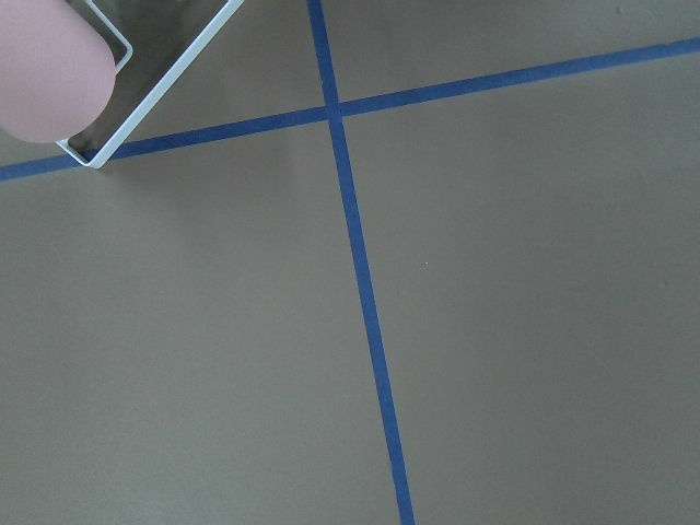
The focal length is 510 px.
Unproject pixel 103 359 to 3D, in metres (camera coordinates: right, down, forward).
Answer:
(-0.176, 0.067, 0.361)

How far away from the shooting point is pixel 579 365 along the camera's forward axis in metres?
0.360

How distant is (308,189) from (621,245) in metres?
0.223

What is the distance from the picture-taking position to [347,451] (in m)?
0.363

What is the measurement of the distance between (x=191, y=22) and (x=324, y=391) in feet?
0.893

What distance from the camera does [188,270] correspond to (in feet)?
1.176

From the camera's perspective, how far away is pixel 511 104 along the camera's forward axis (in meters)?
0.353

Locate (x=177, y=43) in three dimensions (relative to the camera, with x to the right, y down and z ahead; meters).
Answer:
(-0.119, -0.153, 0.350)

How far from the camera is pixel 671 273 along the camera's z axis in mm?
357

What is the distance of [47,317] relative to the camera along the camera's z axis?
360 mm

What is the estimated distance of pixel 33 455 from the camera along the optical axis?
0.364 meters

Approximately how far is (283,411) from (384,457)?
0.259ft

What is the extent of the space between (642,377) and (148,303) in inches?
13.94

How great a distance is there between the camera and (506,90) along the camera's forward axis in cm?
35.3

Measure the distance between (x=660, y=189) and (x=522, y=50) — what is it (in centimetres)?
13.7

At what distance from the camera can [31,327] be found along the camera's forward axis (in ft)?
1.183

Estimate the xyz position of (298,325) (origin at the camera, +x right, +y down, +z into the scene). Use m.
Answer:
(-0.037, 0.042, 0.360)

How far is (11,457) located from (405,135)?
14.34 inches
